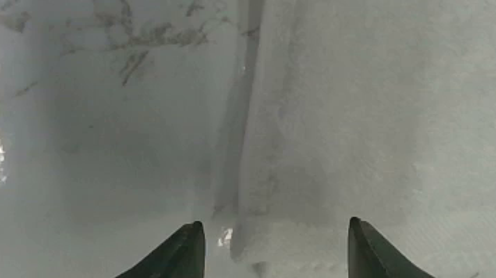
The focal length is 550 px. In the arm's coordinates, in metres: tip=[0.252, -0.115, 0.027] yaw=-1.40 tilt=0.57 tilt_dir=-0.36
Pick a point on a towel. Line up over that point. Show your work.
Towel: at (486, 79)
Going straight down, the gripper lands at: (253, 205)
Offset right in the image ≈ 0.078 m
Offset up in the image ≈ 0.033 m
Image right, in the arm's axes = (cos(yaw), sin(yaw)) = (cos(-1.40), sin(-1.40)) = (0.170, -0.985)
Image up, in the arm's axes = (-sin(yaw), cos(yaw)) = (0.985, 0.170)
Move = offset right × image right + offset up × image up = 0.078 × (0.170, -0.985) + 0.033 × (0.985, 0.170) = (0.046, -0.071) m
Goal = tip + move = (0.252, -0.115) + (0.046, -0.071) = (0.298, -0.186) m
Distance to move = √(0.046² + (-0.071)²) = 0.085 m
Lined up already (within 0.02 m)? 0.085 ≥ 0.02, so no
